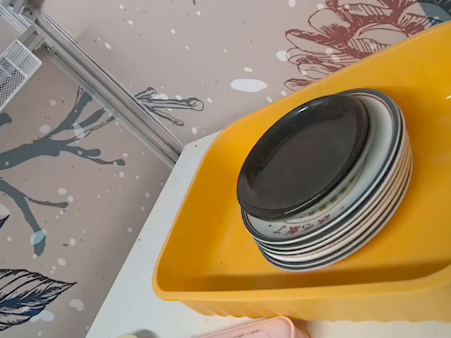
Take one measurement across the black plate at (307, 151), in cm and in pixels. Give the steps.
Actual size ≈ 15.1 cm
Opposite edges: (245, 211), (362, 102)
Size in pixels = √((362 - 245)² + (211 - 102)²) = 160 px
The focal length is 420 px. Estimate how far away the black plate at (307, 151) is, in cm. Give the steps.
Distance = focal length × actual size / size in pixels = 420 × 15.1 / 160 = 39.6 cm
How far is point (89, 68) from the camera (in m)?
0.827
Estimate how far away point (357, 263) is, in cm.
36.7
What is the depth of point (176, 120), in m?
0.850
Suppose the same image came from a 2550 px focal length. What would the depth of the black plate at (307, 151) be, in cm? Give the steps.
Distance = focal length × actual size / size in pixels = 2550 × 15.1 / 160 = 240.7 cm
